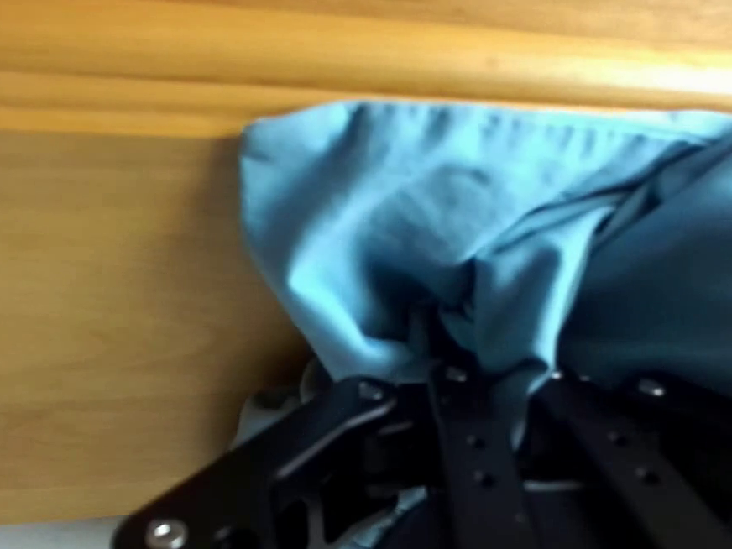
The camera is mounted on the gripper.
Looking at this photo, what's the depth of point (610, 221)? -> Roughly 127mm.
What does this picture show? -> A black robotic gripper holds a bunched-up piece of blue fabric in front of a light brown wooden surface.
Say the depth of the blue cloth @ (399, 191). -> Roughly 122mm.
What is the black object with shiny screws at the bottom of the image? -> It is a mechanical gripper.
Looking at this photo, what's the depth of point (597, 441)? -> Roughly 97mm.
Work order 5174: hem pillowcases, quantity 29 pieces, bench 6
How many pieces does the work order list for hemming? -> The work order lists 29 pieces.
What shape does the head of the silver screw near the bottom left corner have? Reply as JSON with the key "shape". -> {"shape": "round"}
